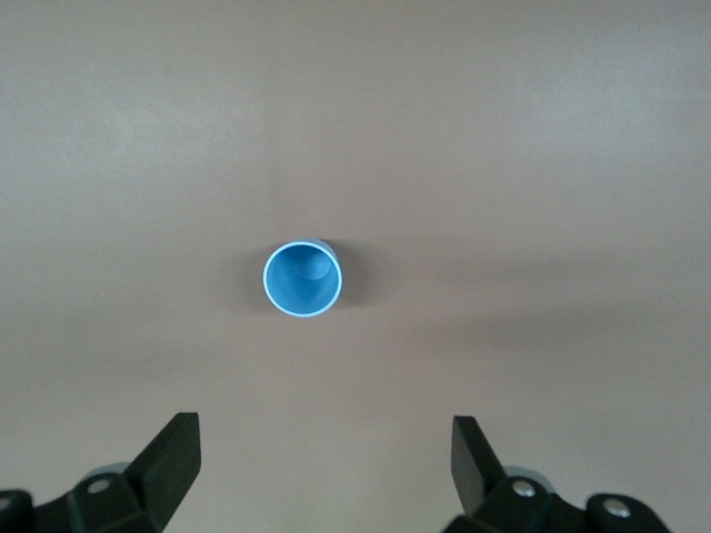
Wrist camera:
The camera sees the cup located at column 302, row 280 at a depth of 0.54 m.
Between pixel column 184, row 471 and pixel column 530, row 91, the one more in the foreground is pixel column 184, row 471.
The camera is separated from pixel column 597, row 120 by 0.51 m.
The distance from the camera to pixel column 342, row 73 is 0.49 m.
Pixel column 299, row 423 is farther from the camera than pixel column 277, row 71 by 0.09 m.
